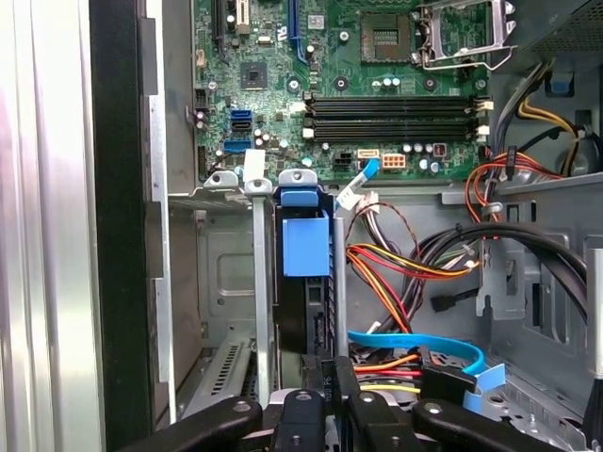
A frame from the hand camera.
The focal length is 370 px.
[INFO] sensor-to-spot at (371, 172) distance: 26 centimeters
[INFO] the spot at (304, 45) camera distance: 31 centimeters
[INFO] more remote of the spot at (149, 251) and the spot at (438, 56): The spot at (438, 56)
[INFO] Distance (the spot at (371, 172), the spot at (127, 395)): 20 centimeters
